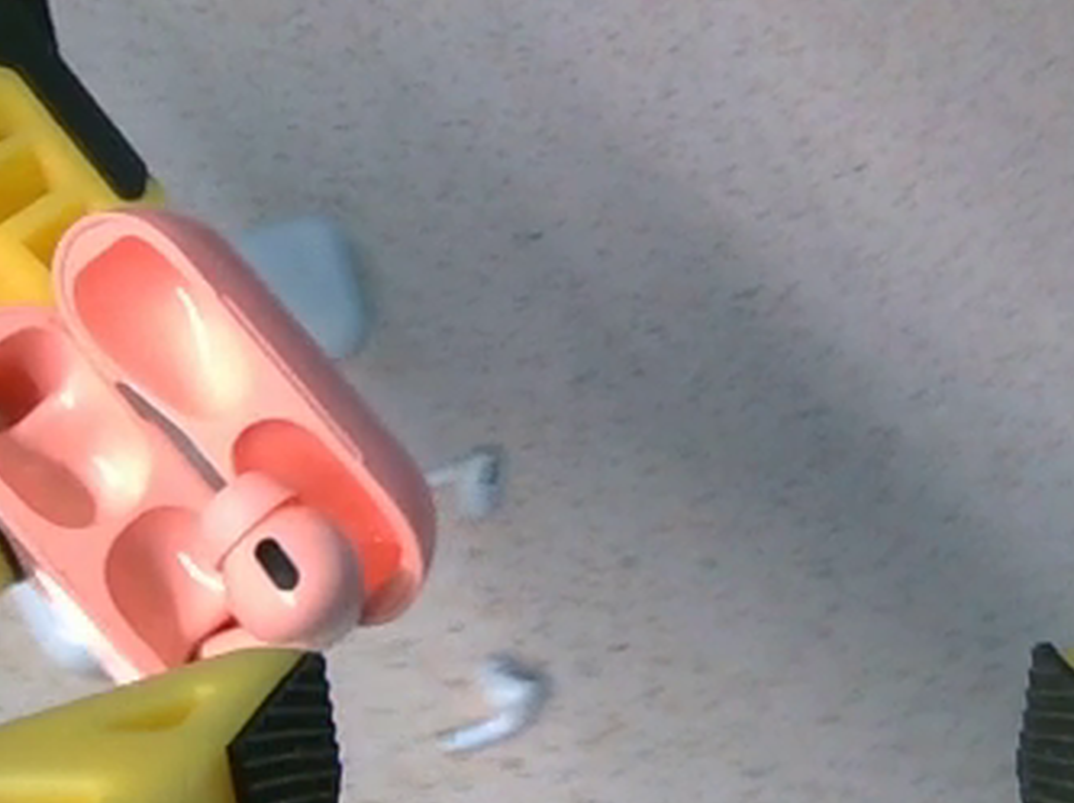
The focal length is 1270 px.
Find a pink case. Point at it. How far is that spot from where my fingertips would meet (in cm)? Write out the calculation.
Where the fingertips would meet: pixel (678, 710), depth ≈ 9.3 cm
Pink case: pixel (272, 527), depth ≈ 14.2 cm
Forward = object depth - fingertip depth = 14.2 - 9.3 = 4.9 cm
Right of the fingertips ≈ -4.5 cm
Down from the fingertips ≈ -0.3 cm
Straight-line distance = sqrt(forward^2 + right^2 + down^2) = sqrt(4.9^2 + (-4.5)^2 + (-0.3)^2) = 6.7 cm
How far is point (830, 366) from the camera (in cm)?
47.6
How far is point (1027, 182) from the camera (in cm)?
53.8
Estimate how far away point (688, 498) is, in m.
0.439
